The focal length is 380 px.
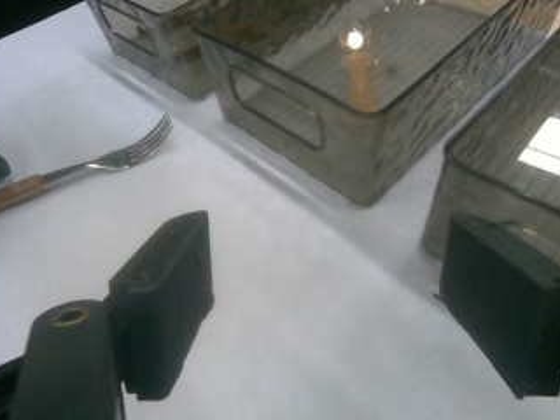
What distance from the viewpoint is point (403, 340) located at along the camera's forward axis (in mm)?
191

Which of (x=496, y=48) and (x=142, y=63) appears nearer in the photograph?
(x=496, y=48)

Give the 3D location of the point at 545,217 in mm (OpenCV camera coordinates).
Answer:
(100, 3, 139)

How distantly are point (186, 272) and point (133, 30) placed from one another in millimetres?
313

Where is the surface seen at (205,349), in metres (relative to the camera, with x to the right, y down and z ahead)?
(-0.039, 0.074, 0.202)

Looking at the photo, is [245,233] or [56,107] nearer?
[245,233]

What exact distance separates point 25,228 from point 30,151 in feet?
0.276

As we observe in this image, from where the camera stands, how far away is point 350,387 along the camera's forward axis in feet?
0.596

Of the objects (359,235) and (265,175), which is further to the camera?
(265,175)

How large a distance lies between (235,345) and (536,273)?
0.163 metres

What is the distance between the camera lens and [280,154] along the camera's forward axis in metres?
0.277

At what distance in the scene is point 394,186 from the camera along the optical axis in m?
0.249

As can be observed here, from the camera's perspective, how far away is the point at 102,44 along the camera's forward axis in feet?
1.353

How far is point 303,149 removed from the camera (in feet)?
0.806

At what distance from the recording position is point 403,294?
205 mm

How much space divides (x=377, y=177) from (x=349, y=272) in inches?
2.28

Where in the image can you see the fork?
(86, 165)

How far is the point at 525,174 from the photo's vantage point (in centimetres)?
23.9
